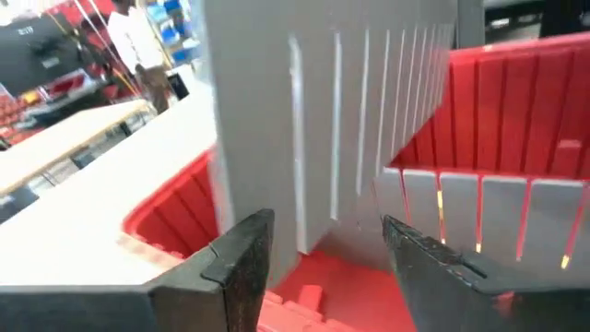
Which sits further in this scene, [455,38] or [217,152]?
[455,38]

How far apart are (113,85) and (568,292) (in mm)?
2884

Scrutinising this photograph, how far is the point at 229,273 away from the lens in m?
0.06

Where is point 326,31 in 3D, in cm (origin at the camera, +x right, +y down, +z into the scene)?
(1.3, -6.1, 13.4)

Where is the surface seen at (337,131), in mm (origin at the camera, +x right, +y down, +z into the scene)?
(21, -20, 157)

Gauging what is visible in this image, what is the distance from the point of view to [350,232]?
0.39 m

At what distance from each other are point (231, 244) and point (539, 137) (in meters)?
0.52

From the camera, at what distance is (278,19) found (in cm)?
10.9

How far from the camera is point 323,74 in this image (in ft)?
0.45

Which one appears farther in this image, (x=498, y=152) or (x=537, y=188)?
(x=498, y=152)

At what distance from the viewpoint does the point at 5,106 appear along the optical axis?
1.91 metres

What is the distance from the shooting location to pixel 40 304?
1.48 inches

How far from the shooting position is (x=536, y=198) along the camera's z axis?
237mm

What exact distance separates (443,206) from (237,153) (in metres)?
0.25

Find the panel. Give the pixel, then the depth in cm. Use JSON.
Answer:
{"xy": [322, 110], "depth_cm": 14.1}

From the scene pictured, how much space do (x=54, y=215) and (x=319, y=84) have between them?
0.95 m

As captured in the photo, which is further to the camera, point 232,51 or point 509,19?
point 509,19

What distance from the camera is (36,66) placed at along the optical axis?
200.4 cm
